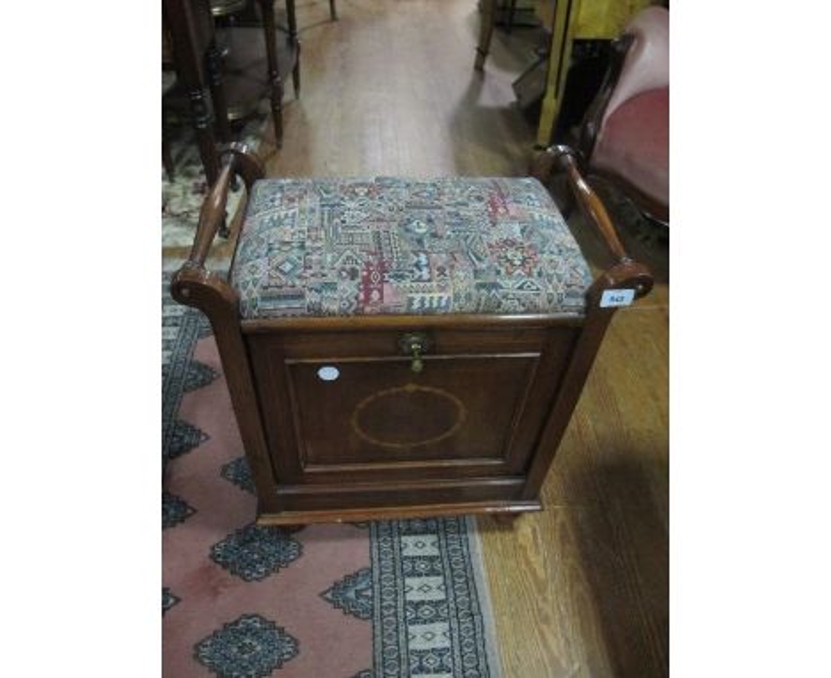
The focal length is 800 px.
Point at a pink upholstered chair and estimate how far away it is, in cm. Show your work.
Position in the image: (634, 116)
Edges: (638, 206), (641, 11)
Size in the image = sqrt((641 - 638)^2 + (206 - 11)^2) = 195 px
Actual size ≈ 43.4 cm
Distance = focal length * actual size / size in the image = 800 * 43.4 / 195 = 178.1 cm
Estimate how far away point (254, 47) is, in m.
2.450
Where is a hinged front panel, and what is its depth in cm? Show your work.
Position in the image: (405, 402)
Edges: (263, 412), (551, 394)
Size in the image = sqrt((551 - 263)^2 + (412 - 394)^2) = 289 px
Actual size ≈ 40.4 cm
Distance = focal length * actual size / size in the image = 800 * 40.4 / 289 = 111.8 cm
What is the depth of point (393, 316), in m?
0.970
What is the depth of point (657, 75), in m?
1.824
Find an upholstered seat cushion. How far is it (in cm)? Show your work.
Position in the image: (405, 249)
Edges: (238, 249), (579, 252)
Size in the image = sqrt((579 - 238)^2 + (252 - 249)^2) = 341 px
Actual size ≈ 43.4 cm
Distance = focal length * actual size / size in the image = 800 * 43.4 / 341 = 101.8 cm
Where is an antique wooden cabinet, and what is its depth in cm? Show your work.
Position in the image: (403, 338)
Edges: (222, 355), (648, 288)
Size in the image = sqrt((648 - 222)^2 + (355 - 288)^2) = 431 px
Actual size ≈ 57.3 cm
Distance = focal length * actual size / size in the image = 800 * 57.3 / 431 = 106.4 cm
